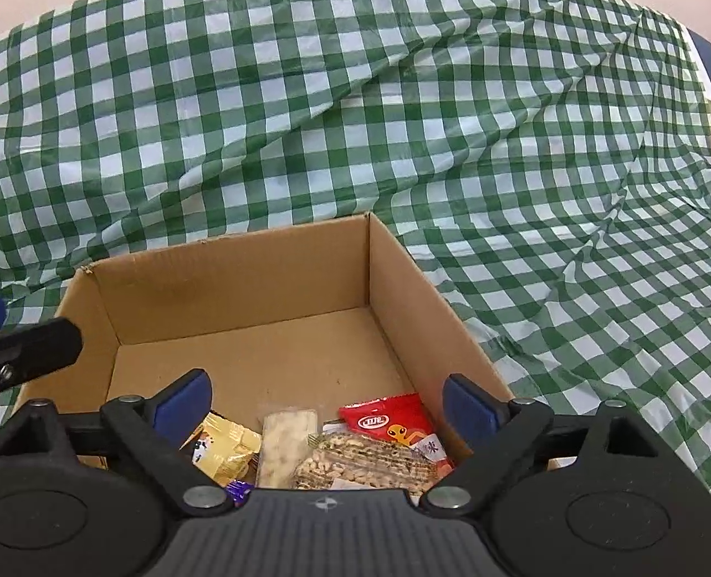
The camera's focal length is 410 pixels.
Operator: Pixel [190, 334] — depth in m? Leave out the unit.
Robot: 0.394
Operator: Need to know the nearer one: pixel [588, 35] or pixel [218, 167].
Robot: pixel [218, 167]
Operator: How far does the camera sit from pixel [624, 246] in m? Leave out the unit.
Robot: 0.561
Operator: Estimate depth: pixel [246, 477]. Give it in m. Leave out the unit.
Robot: 0.239
